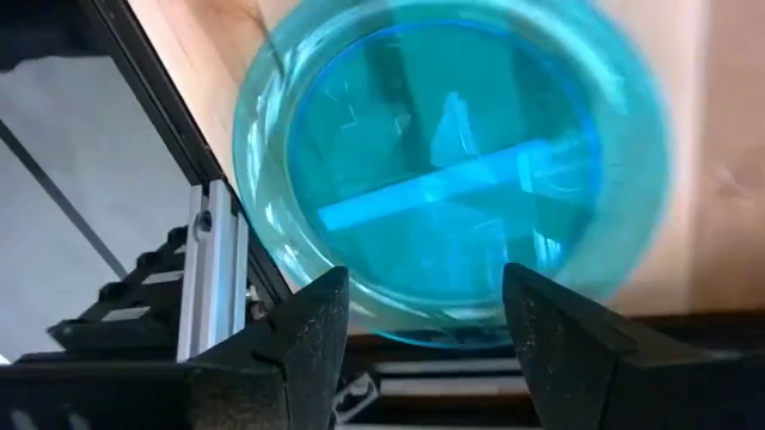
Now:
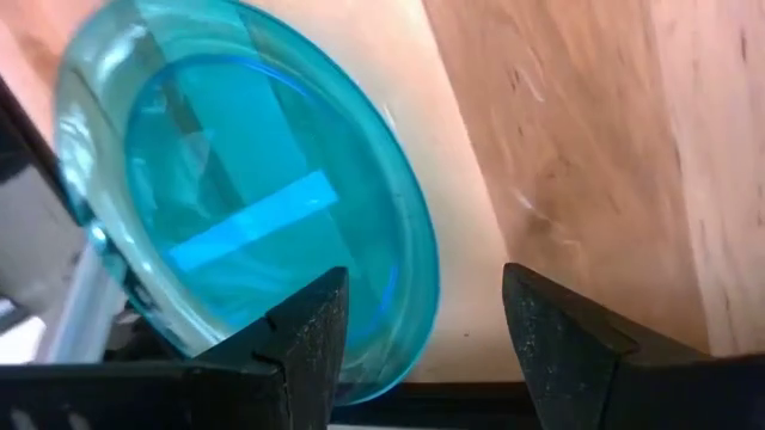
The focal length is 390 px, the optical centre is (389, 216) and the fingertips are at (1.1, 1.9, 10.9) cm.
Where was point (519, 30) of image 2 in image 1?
out of view
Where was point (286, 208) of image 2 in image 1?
[482, 173]
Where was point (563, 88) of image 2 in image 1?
out of view
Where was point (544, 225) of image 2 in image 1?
[732, 193]
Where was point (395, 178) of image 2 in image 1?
[617, 150]
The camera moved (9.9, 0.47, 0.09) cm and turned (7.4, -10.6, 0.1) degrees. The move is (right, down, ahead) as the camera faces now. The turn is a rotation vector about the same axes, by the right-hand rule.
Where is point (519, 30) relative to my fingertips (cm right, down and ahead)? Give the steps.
Same point in image 1: out of view, so can't triangulate
Depth ≈ 9.0 cm
Right of the camera = (x − centre x) × depth / focal length = (519 − 389) × 9.0 / 390 = 3.0 cm
Down from the camera = (y − centre y) × depth / focal length = (30 − 216) × 9.0 / 390 = -4.3 cm
Offset = (right, down, depth) − fingertips = (3.0, -4.3, 9.0) − (1.1, 1.9, 10.9) = (1.9, -6.2, -1.9) cm
Between the fingers? no
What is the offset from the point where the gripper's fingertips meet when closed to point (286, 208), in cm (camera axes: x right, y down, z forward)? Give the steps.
Same point in image 1: (482, 173)
Lens distortion: small
With the camera's turn undone = (482, 173) rotated by (-7.4, 10.6, -0.1) degrees = (562, 222)
Shift in x = 562 − 286 = 276 px
Pixels from centre = 562 − 389 = 173 px
Depth = (focal length × move right − pixels from centre × move ahead) / shift = (390 × 9.9 − 173 × 0.09) / 276 = (3861 − 15.57) / 276 = 3845.43 / 276 = 13.9 cm
Right of the camera = (x − centre x) × depth / focal length = (286 − 389) × 13.9 / 390 = -3.7 cm
Down from the camera = (y − centre y) × depth / focal length = (208 − 216) × 13.9 / 390 = -0.3 cm
Offset = (right, down, depth) − fingertips = (-3.7, -0.3, 13.9) − (1.1, 1.9, 10.9) = (-4.8, -2.2, 3.0) cm
Between the fingers? no
